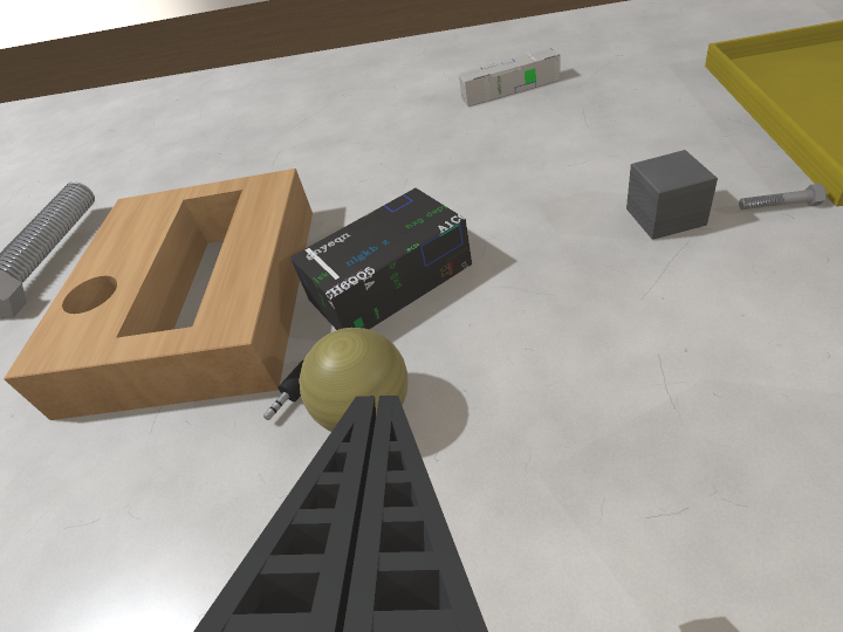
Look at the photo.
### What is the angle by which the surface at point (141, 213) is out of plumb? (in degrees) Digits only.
90

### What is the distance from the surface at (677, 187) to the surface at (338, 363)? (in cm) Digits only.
17.8

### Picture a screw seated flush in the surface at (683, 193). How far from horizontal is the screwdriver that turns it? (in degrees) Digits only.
1

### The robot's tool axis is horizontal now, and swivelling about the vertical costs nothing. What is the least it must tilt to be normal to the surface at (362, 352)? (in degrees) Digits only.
66

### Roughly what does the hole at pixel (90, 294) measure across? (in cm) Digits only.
2.7

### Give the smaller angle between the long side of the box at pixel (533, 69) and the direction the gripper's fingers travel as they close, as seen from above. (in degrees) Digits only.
13

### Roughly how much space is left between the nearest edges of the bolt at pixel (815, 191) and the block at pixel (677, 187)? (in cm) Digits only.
1.9

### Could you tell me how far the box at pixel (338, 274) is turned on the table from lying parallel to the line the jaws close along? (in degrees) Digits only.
35

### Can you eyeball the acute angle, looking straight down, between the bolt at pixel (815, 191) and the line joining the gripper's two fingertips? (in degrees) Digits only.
2

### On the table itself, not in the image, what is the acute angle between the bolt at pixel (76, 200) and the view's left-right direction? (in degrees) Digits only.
83

